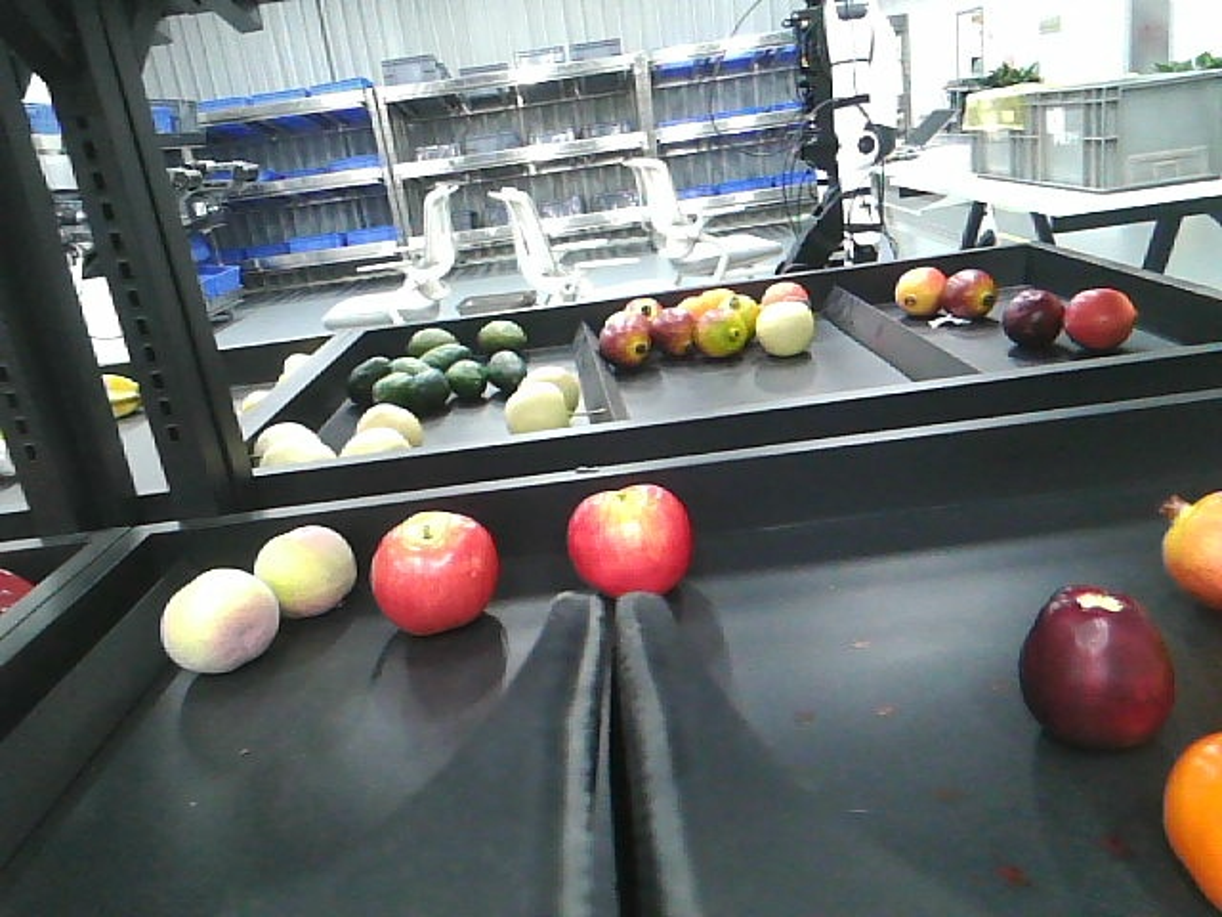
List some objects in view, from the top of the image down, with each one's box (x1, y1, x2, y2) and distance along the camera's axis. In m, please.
1. gray plastic crate: [972, 71, 1222, 191], 1.946 m
2. red apple: [894, 266, 947, 317], 1.451 m
3. red apple: [939, 269, 997, 319], 1.392 m
4. red apple: [760, 281, 810, 306], 1.506 m
5. red apple: [1064, 288, 1138, 352], 1.154 m
6. red apple: [1002, 288, 1065, 348], 1.214 m
7. red apple: [651, 308, 695, 357], 1.417 m
8. red apple: [600, 311, 651, 369], 1.383 m
9. red apple: [567, 483, 693, 598], 0.717 m
10. orange fruit: [1161, 491, 1222, 609], 0.606 m
11. red apple: [370, 510, 500, 636], 0.707 m
12. red apple: [1020, 585, 1174, 749], 0.492 m
13. orange fruit: [1163, 734, 1222, 907], 0.414 m

